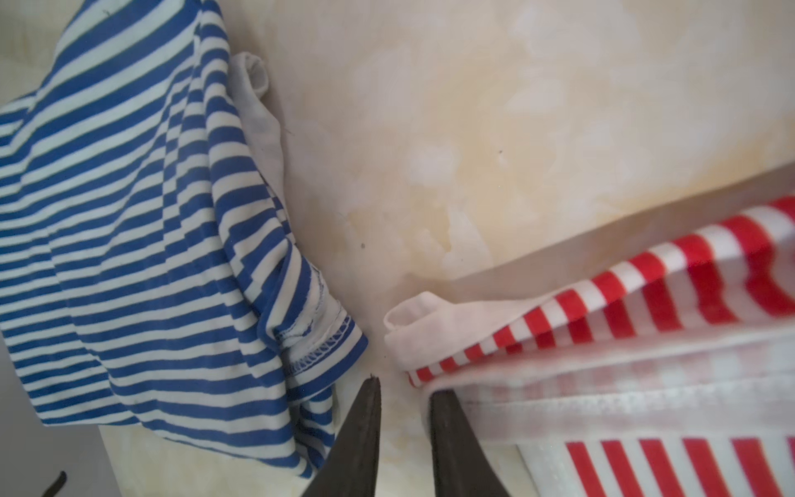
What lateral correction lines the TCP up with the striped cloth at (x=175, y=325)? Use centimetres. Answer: Roughly 9.5cm to the left for the striped cloth at (x=175, y=325).
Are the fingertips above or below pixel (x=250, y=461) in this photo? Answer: The fingertips appear above pixel (x=250, y=461) in the photo.
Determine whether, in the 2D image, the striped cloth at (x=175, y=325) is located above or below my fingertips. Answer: In the 2D image, the striped cloth at (x=175, y=325) is above the fingertips.
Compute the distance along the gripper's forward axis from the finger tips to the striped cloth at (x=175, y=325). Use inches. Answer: Estimated 1.2in.
